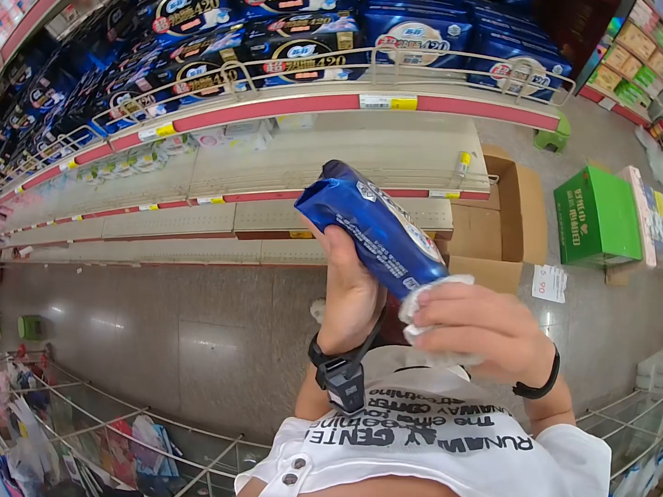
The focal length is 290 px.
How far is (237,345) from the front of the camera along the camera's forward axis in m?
1.388

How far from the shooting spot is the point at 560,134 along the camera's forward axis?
1288 millimetres

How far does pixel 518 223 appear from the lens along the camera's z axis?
118.5cm

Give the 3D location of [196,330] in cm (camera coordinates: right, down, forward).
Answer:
(-76.4, 45.7, 142.5)

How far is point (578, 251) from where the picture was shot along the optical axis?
1190 mm

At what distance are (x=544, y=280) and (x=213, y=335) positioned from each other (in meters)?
1.915

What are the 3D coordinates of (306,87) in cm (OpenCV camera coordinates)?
(-3.5, -22.4, 34.8)

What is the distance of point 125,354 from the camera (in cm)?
138.4

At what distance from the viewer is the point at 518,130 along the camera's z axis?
1492mm

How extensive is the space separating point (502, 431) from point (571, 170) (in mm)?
2121

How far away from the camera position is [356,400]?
23.3cm

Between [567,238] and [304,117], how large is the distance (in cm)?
161.2

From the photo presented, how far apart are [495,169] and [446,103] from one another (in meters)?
1.313

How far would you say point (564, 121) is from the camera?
120.7cm

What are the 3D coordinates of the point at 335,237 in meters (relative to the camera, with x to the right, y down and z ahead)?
(0.003, -0.008, 0.196)

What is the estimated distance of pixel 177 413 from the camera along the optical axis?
1336mm

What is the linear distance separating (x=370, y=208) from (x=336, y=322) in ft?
0.344
